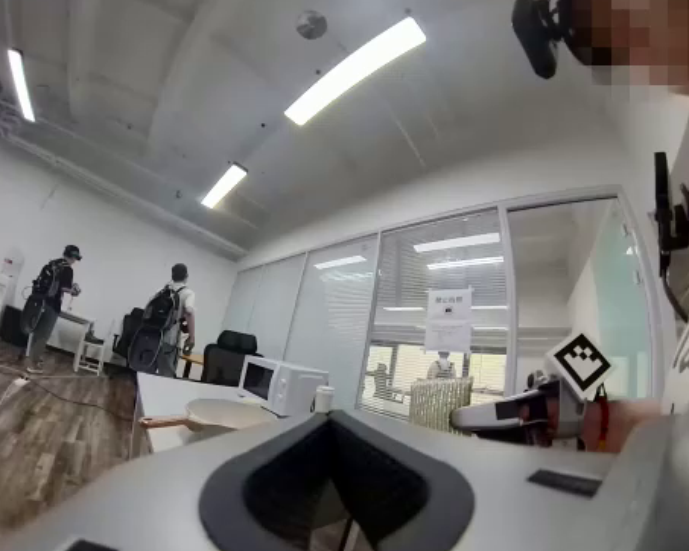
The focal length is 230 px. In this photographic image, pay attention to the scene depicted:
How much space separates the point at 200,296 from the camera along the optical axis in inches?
143.31

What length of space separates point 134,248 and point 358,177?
370.4cm

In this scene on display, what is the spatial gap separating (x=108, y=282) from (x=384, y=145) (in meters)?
4.425

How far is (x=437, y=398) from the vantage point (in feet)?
0.925

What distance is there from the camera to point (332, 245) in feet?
9.041

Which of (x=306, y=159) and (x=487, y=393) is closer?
(x=487, y=393)

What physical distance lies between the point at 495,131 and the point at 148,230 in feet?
16.542

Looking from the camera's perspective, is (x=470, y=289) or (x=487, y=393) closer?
(x=487, y=393)

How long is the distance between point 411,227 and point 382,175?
0.986m

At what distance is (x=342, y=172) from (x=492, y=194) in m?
2.015

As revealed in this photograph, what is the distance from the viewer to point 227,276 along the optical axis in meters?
4.140

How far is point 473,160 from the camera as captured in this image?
2.038 metres

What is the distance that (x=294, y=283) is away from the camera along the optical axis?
2916 mm

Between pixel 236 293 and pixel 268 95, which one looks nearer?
pixel 268 95

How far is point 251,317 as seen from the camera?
3.243 m

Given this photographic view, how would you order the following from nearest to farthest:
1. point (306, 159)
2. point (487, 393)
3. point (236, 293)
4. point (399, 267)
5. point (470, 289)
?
point (487, 393)
point (470, 289)
point (399, 267)
point (306, 159)
point (236, 293)

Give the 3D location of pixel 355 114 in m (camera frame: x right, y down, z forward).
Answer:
(0.152, -1.842, 2.387)

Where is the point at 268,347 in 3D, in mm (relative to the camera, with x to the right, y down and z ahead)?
(-958, 914, 2699)

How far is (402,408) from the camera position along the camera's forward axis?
4.945 ft

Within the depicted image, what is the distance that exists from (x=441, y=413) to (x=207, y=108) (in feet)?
11.558

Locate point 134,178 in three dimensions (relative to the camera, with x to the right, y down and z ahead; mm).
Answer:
(-3269, -1651, 2684)

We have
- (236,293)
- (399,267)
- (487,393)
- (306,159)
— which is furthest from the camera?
(236,293)

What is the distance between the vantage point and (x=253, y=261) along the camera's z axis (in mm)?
3946
